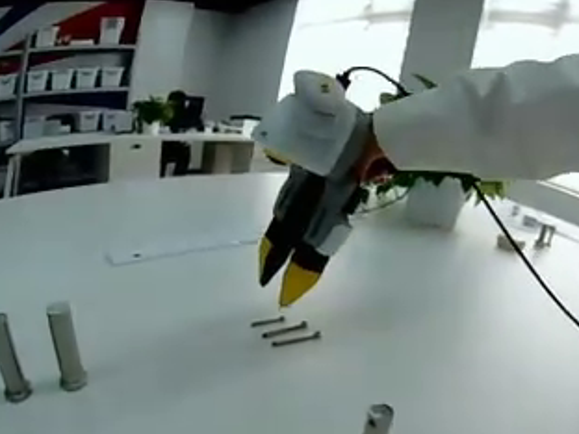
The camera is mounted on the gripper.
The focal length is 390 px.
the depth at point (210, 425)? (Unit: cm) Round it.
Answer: 24 cm from the camera.
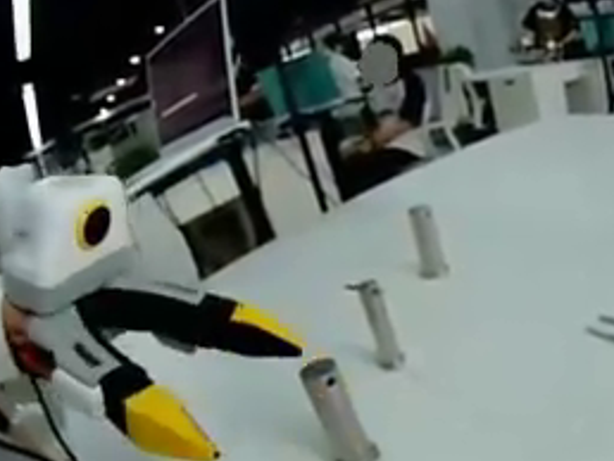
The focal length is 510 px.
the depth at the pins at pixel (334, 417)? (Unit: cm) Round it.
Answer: 24 cm from the camera.
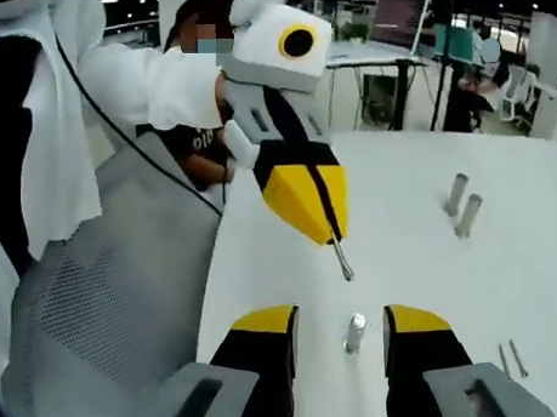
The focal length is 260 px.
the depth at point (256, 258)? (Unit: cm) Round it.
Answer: 32 cm from the camera.
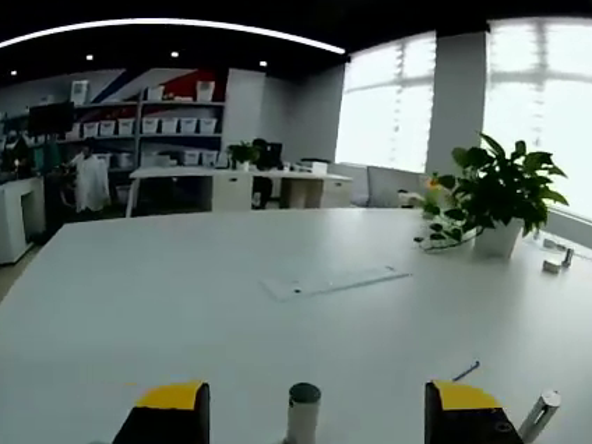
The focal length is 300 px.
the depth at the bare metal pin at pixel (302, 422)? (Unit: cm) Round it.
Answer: 15 cm from the camera.
